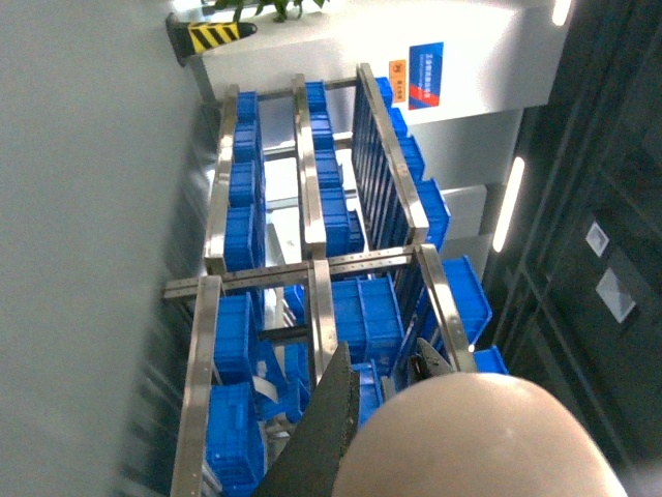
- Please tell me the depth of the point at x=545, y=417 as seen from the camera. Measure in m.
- Roughly 0.073 m
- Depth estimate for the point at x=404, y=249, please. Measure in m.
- Roughly 2.225 m
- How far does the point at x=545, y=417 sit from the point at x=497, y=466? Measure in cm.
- Roughly 1.4 cm
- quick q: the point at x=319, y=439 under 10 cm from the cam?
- Yes
